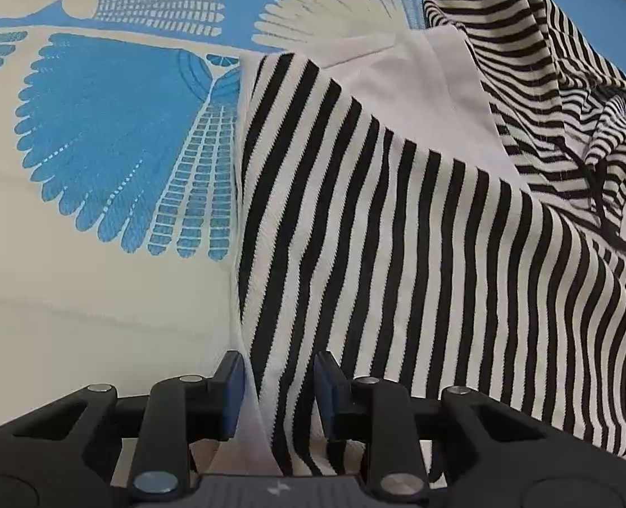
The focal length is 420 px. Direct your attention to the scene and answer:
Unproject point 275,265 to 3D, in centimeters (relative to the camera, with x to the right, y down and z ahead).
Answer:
(-1.8, 0.5, 19.9)

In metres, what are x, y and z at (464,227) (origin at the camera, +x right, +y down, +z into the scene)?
(0.086, -0.015, 0.224)

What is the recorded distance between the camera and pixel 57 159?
215 millimetres

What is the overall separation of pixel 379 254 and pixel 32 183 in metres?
0.20

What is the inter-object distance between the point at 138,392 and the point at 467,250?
187 mm

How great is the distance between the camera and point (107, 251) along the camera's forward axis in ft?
0.66

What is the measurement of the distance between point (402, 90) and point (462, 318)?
167 mm

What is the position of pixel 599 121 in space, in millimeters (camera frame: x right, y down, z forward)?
(284, -130, 322)

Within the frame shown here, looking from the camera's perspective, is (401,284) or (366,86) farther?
(366,86)

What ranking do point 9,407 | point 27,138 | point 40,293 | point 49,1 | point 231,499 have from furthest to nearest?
1. point 49,1
2. point 27,138
3. point 40,293
4. point 9,407
5. point 231,499

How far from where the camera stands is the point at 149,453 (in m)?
0.06

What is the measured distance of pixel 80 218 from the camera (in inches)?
8.06

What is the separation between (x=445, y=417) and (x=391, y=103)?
9.06 inches

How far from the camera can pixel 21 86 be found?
9.00 inches

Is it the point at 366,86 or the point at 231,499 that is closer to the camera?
the point at 231,499

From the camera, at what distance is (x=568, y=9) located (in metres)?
0.49

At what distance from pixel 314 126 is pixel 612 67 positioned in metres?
0.43

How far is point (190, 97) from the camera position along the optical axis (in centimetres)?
25.3

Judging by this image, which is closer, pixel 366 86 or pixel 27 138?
pixel 27 138

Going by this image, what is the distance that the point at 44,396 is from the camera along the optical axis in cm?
16.5

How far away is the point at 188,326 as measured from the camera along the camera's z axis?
197 mm

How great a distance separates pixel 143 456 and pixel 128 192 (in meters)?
0.18

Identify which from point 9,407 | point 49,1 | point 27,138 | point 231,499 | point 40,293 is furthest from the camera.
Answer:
point 49,1
